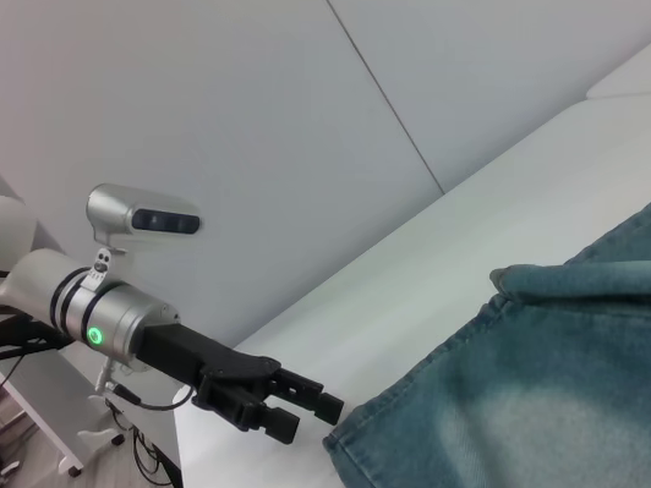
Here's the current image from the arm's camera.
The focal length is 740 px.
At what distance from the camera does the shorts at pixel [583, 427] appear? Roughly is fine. The camera is 38 centimetres from the shorts at pixel [583, 427].
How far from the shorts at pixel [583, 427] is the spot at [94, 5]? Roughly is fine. Around 65 centimetres, point to point.
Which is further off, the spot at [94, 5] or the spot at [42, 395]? It's the spot at [42, 395].
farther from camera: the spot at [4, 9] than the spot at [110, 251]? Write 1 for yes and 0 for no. 1
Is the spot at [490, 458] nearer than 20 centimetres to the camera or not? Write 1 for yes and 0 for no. 0
